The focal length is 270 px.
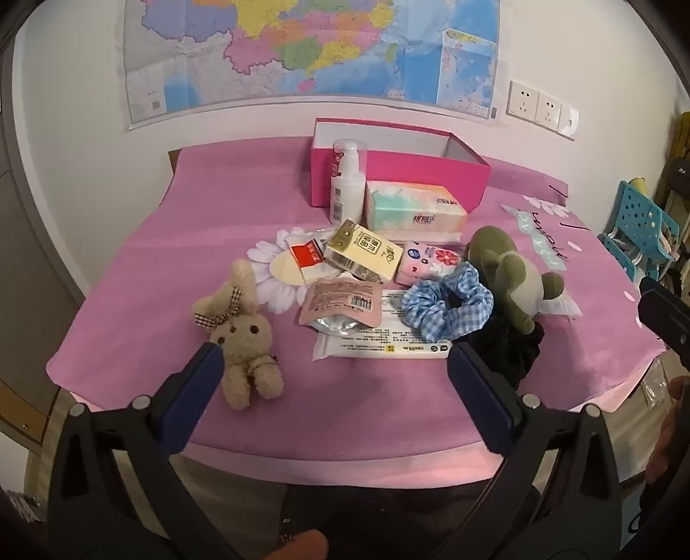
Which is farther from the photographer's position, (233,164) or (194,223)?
(233,164)

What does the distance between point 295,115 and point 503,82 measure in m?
0.475

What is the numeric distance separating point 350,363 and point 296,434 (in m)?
0.074

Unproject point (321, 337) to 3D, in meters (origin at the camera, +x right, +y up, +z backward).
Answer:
(-0.011, -0.057, -0.225)

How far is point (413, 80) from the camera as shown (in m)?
0.420

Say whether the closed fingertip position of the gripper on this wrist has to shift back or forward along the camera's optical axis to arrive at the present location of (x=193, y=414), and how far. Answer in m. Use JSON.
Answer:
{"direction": "back", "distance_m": 0.060}

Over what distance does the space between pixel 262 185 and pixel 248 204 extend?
78 mm

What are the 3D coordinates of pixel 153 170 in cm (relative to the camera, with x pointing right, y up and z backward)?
(-49.8, 27.5, -56.5)

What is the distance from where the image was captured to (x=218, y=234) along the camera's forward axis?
0.340 metres

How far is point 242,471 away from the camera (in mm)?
142

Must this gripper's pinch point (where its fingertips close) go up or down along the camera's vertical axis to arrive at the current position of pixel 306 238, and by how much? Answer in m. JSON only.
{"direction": "up", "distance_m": 0.074}

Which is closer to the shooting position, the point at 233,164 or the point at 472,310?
the point at 472,310

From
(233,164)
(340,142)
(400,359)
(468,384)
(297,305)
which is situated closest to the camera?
(468,384)

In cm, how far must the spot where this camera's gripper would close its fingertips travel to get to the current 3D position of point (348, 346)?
8.8

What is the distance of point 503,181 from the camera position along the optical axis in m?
0.518

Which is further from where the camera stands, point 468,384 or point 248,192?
point 248,192

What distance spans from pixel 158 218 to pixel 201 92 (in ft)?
1.034

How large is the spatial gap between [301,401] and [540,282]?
23.3 centimetres

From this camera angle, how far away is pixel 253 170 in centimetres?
51.6

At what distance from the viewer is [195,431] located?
0.505 ft

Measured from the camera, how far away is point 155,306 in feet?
0.794

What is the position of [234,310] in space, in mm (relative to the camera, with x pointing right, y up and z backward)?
(-81, -32, -202)

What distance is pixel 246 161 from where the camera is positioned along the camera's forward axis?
0.518 metres

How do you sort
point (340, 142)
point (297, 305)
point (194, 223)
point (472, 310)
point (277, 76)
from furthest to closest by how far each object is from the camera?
point (277, 76) → point (194, 223) → point (340, 142) → point (297, 305) → point (472, 310)

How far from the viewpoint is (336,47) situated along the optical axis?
38.3cm

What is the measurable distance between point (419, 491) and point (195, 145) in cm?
71.2

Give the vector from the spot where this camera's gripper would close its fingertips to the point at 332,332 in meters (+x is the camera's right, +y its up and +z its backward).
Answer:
(-0.002, -0.018, -0.090)
